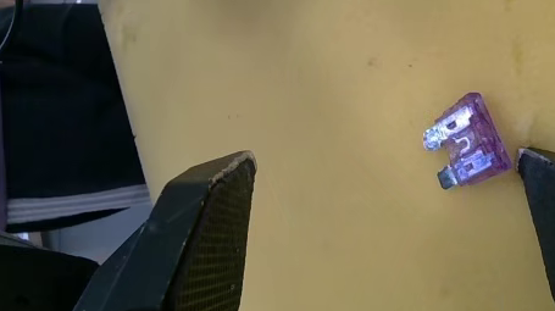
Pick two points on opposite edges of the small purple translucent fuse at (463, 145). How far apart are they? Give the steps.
Actual size ≈ 1.8 cm
Opposite edges: (447, 110), (480, 182)
Size in pixels = √((480 − 447)² + (182 − 110)²) = 79 px
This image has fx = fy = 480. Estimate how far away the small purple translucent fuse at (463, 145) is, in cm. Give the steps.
Distance from the camera = focal length × actual size ÷ size in pixels = 480 × 1.8 ÷ 79 = 10.9 cm
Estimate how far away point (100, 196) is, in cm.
73.0
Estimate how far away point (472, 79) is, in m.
0.11
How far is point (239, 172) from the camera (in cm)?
9.7
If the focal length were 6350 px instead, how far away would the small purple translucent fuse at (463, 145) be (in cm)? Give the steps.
Distance from the camera = focal length × actual size ÷ size in pixels = 6350 × 1.8 ÷ 79 = 144.7 cm
